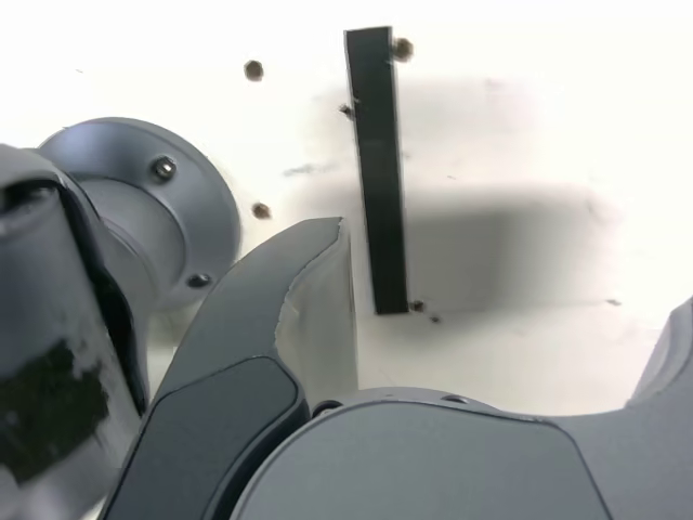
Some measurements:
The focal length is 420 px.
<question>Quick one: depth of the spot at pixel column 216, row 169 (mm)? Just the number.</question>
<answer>204</answer>
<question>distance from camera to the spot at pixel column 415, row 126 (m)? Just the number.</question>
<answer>0.193</answer>
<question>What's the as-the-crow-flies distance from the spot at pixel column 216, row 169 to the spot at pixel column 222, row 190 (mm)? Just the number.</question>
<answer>10</answer>
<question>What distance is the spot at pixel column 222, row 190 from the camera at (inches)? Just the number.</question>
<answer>8.1</answer>
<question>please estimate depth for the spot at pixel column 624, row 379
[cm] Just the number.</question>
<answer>27.1</answer>
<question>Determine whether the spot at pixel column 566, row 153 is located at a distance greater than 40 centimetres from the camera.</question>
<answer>No.</answer>
